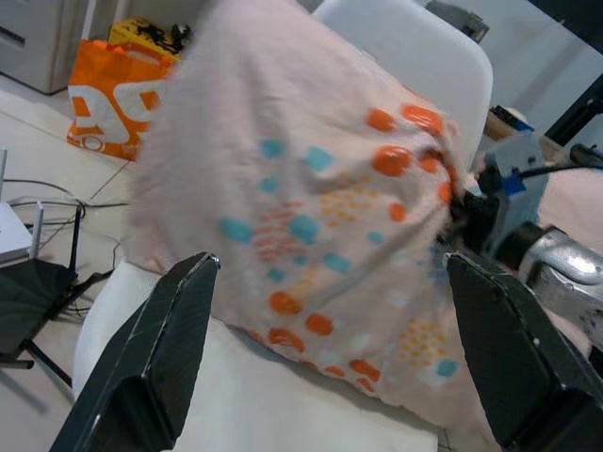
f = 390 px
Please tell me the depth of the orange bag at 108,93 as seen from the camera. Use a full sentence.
Seen from the camera, the orange bag at 108,93 lies at a depth of 108.7 centimeters.
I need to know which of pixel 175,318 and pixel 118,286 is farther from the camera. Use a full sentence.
Between pixel 175,318 and pixel 118,286, the one lying at greater depth is pixel 118,286.
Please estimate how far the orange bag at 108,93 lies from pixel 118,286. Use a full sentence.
The distance separating the orange bag at 108,93 and pixel 118,286 is roughly 86.1 centimeters.
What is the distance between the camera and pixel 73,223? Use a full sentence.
From the lens, pixel 73,223 is about 95.2 centimeters away.
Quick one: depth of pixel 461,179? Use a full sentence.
The depth at pixel 461,179 is 41.4 centimeters.
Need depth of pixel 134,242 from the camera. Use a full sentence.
The camera sees pixel 134,242 at a depth of 46.0 centimeters.
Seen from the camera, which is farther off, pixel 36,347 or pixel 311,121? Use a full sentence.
For pixel 36,347 versus pixel 311,121, the deeper object is pixel 36,347.
